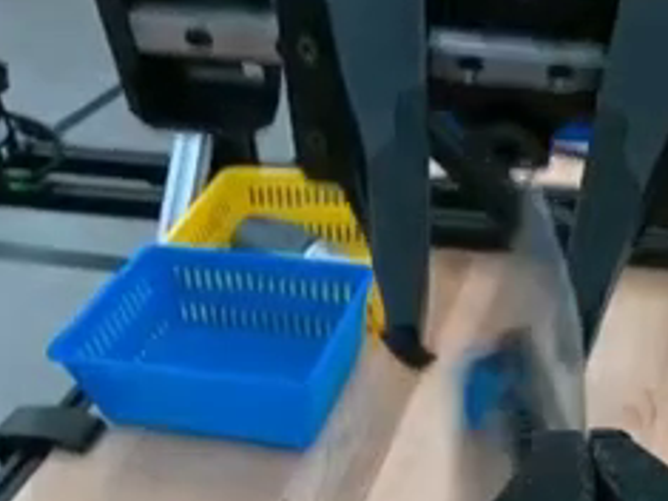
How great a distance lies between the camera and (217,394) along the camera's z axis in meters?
0.489

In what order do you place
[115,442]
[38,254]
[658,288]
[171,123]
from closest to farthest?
[171,123], [115,442], [658,288], [38,254]

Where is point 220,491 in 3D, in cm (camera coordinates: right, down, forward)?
(-5.7, 12.5, 48.6)

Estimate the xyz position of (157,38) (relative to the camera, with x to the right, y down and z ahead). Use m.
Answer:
(-0.039, -0.048, 0.223)

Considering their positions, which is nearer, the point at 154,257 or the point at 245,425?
the point at 245,425

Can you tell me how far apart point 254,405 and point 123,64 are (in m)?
0.287

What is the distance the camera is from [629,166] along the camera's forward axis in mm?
175

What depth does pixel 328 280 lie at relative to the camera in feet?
1.814

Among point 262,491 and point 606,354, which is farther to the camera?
point 606,354

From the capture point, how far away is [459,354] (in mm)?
554

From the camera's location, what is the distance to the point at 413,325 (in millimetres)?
168

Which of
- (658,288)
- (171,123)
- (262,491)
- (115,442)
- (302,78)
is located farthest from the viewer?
(658,288)

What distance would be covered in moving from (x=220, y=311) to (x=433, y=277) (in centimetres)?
14.3

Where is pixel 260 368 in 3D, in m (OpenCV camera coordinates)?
(-0.042, 0.072, 0.563)

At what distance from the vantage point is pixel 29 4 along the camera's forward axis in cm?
401.7

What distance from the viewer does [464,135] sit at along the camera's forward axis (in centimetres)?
21.9

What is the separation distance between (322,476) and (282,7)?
334 millimetres

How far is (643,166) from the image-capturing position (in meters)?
0.174

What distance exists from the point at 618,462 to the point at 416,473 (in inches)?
15.62

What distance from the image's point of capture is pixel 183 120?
240 millimetres

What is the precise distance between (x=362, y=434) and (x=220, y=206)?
8.26 inches
